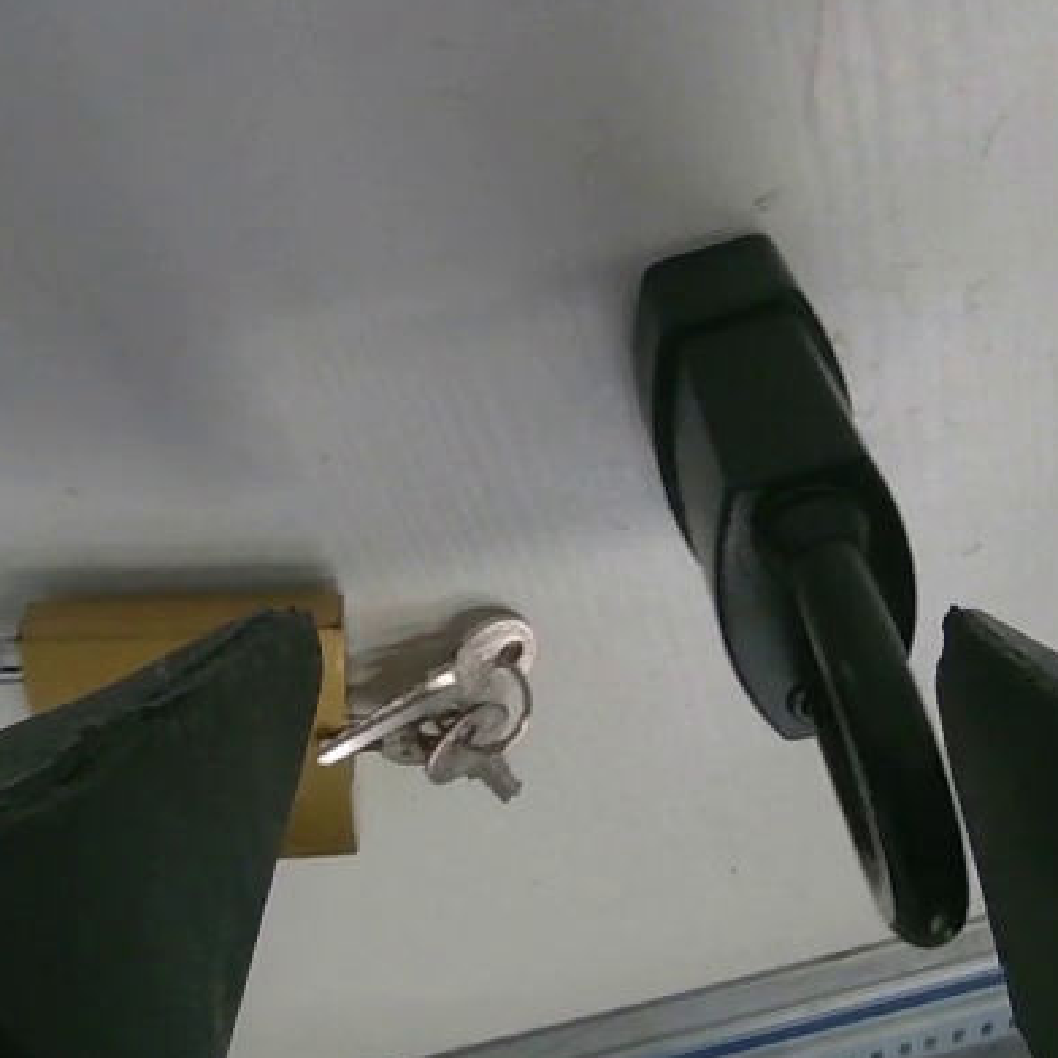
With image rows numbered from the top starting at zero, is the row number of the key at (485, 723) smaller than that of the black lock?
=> No
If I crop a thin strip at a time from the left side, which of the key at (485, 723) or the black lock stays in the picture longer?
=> The black lock
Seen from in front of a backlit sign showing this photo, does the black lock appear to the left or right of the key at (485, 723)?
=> Right
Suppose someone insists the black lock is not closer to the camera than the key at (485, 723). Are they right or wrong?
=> Wrong
